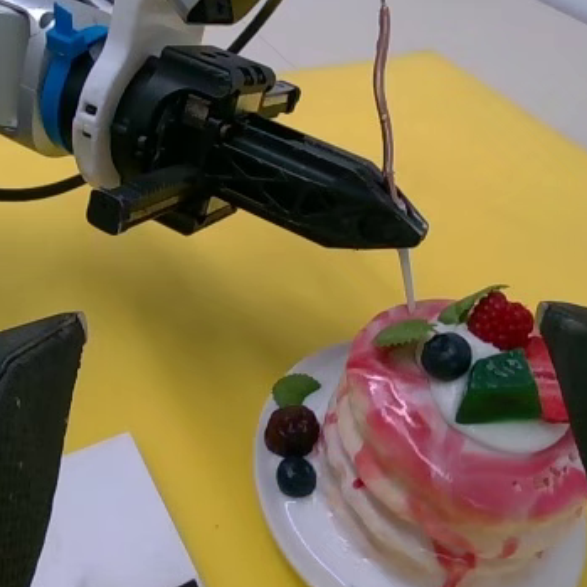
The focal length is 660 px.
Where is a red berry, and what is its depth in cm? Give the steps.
Position in the image: (503, 322)
Edge pixels: (474, 306), (529, 336)
Apparent span = √((529 − 474)² + (336 − 306)²) = 63 px
Physical span ≈ 1.8 cm
Distance = focal length × physical span ÷ apparent span = 660 × 1.8 ÷ 63 = 18.9 cm
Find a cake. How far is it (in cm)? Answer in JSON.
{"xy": [451, 463], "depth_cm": 18.6}
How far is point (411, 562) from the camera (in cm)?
20.6
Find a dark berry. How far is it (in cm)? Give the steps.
Position in the image: (448, 354)
Edge pixels: (421, 356), (471, 356)
Apparent span = 471 − 421 = 50 px
Physical span ≈ 1.5 cm
Distance = focal length × physical span ÷ apparent span = 660 × 1.5 ÷ 50 = 19.8 cm
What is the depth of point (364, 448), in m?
0.208
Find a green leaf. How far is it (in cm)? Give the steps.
Position in the image: (295, 387)
Edge pixels: (276, 403), (310, 375)
Apparent span = √((310 − 276)² + (403 − 375)²) = 44 px
Physical span ≈ 1.8 cm
Distance = focal length × physical span ÷ apparent span = 660 × 1.8 ÷ 44 = 27.0 cm
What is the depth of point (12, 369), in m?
0.075
